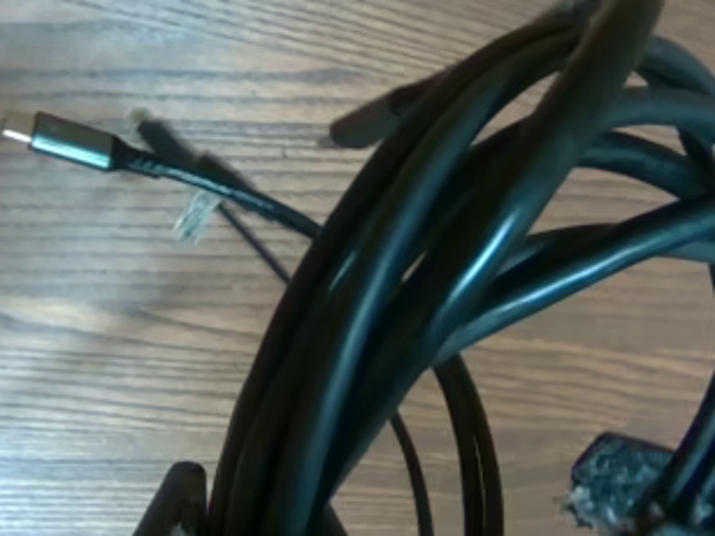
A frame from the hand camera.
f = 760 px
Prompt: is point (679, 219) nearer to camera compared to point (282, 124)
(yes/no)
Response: Yes

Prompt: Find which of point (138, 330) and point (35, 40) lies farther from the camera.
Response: point (138, 330)

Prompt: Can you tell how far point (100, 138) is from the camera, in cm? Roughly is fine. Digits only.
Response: 30

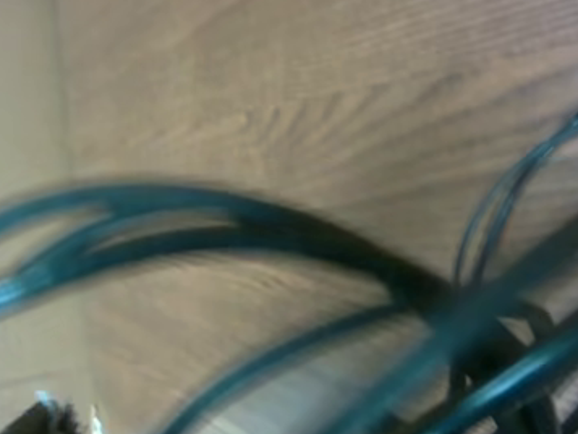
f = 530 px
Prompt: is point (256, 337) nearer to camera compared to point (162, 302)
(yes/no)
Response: Yes

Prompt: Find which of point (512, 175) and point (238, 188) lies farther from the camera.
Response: point (238, 188)

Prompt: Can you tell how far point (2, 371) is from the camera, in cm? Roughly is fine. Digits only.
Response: 73

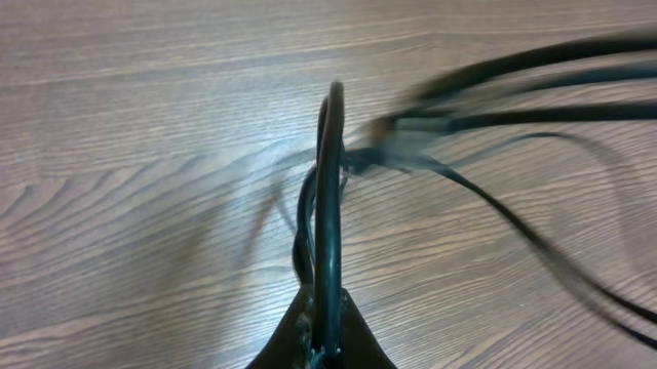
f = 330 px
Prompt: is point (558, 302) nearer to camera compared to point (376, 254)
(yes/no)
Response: No

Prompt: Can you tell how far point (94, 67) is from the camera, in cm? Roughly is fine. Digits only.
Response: 31

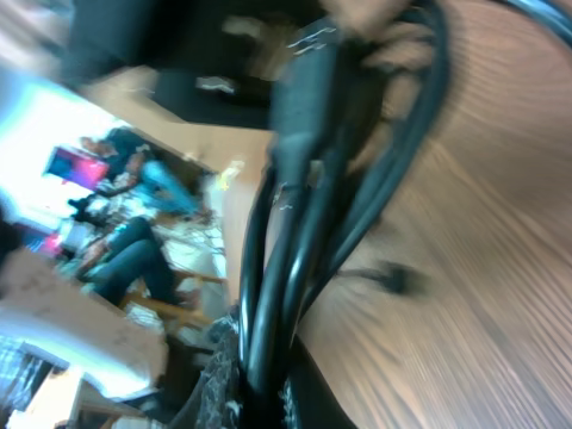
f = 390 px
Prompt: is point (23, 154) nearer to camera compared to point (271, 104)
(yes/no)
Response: No

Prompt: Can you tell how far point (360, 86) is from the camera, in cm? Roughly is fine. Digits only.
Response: 13

